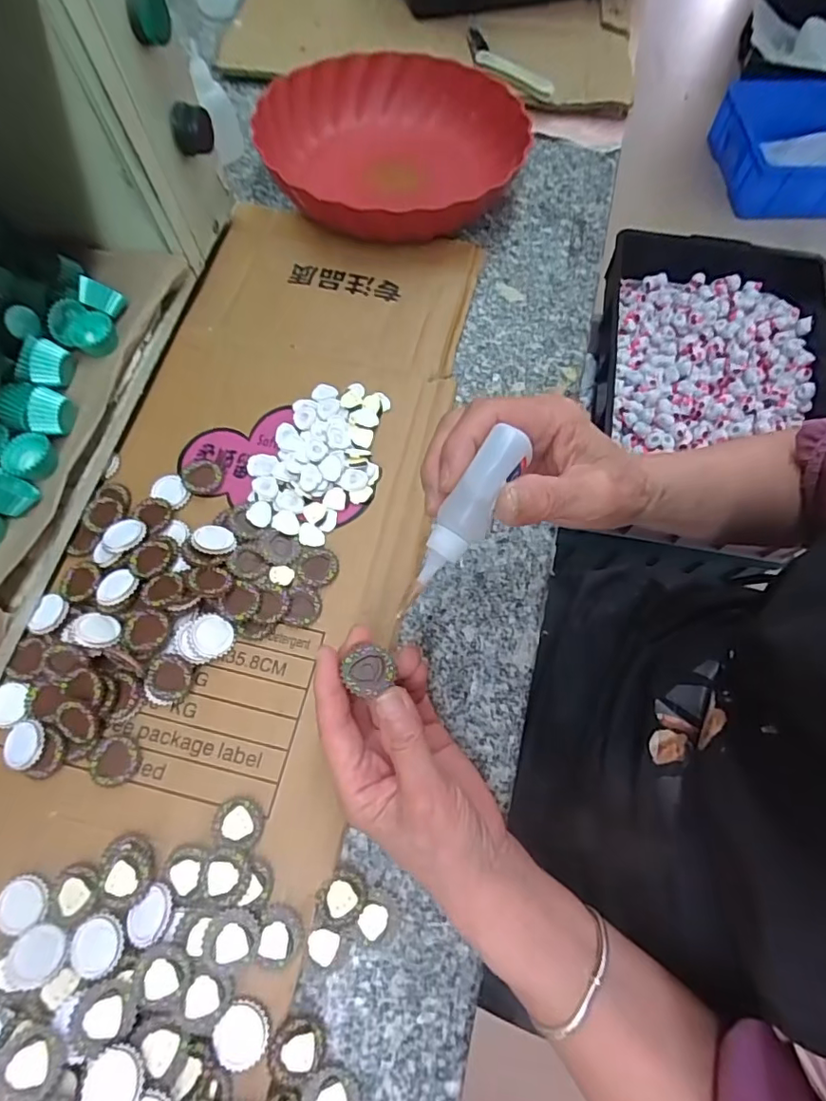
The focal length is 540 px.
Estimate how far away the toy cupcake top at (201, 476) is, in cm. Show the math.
Endpoints: (181, 475), (223, 475)
True span ≈ 3.0 cm
Span in pixels = 223 - 181 = 42 px
Depth = focal length · true span / span in pixels = 540 · 3.0 / 42 = 38.6 cm
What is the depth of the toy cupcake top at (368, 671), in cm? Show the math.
Endpoints: (339, 670), (396, 670)
True span ≈ 2.9 cm
Span in pixels = 396 - 339 = 57 px
Depth = focal length · true span / span in pixels = 540 · 2.9 / 57 = 27.5 cm
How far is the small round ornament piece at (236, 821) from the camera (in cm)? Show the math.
Endpoints: (240, 798), (240, 850)
True span ≈ 3.0 cm
Span in pixels = 850 - 798 = 52 px
Depth = focal length · true span / span in pixels = 540 · 3.0 / 52 = 31.2 cm
